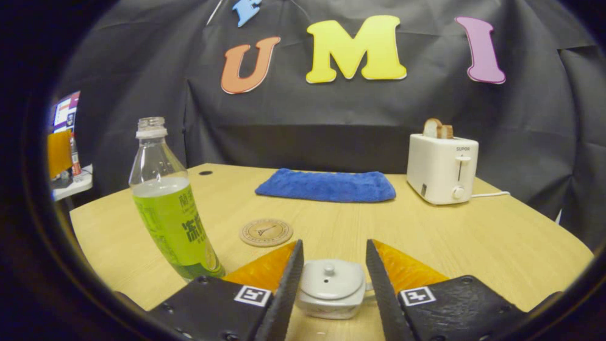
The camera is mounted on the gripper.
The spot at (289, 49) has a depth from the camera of 25.5 inches.
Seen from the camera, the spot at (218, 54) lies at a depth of 31.8 inches.
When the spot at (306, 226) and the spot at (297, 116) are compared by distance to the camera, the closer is the spot at (306, 226).
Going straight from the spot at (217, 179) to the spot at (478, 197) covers 31.0 inches.
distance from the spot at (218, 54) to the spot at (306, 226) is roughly 41.6 inches
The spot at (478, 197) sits 13.2 inches from the camera.
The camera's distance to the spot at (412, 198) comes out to 16.2 inches.
